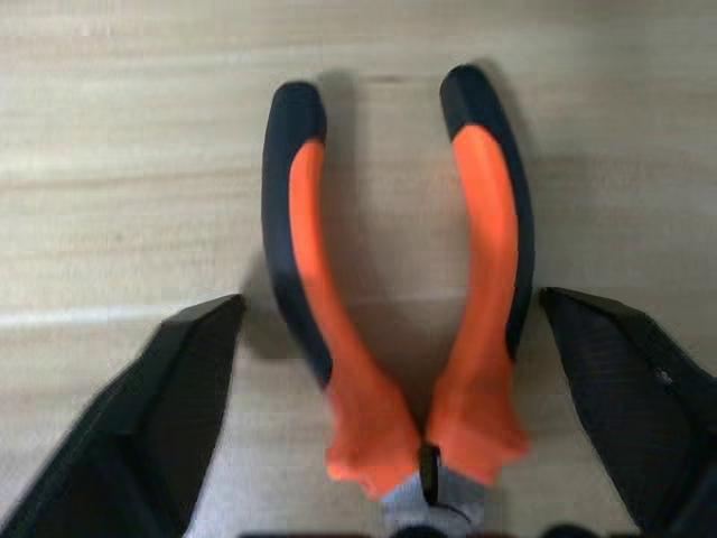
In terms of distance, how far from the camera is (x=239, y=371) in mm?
104

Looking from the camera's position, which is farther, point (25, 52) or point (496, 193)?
point (25, 52)

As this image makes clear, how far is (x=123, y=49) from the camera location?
0.386ft

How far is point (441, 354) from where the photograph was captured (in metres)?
0.10

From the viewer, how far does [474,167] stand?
4.00 inches

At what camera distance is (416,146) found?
113mm

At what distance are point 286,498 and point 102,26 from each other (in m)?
0.13

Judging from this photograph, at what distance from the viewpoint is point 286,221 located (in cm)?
9.5

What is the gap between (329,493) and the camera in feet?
0.33

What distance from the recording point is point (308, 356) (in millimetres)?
92

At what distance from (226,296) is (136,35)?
0.08 m

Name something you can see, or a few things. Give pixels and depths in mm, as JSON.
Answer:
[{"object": "pliers", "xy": [364, 390], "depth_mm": 88}]

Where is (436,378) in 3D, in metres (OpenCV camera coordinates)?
(0.019, 0.025, 0.102)

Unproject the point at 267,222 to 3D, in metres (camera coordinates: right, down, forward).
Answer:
(-0.019, -0.010, 0.097)

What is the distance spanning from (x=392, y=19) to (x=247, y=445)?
11.4cm
